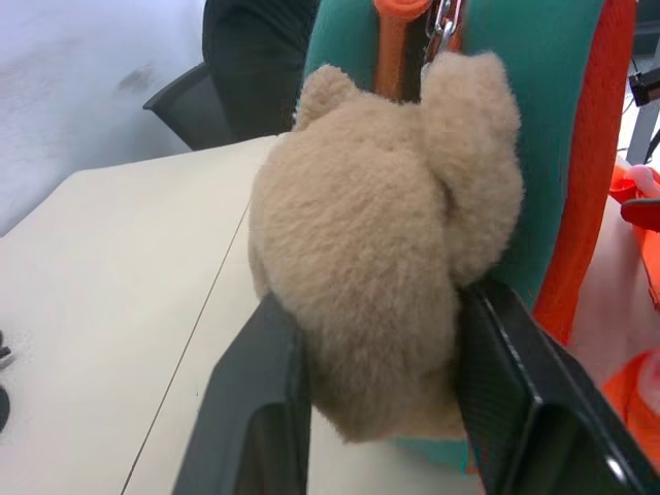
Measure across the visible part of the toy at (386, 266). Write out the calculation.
Real size ≈ 7.0 cm
Edge pixels: (386, 99), (386, 437)
Size in pixels = 437 - 99 = 338 px
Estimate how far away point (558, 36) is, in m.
0.080
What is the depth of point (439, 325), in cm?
7.3
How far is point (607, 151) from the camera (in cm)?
9.0
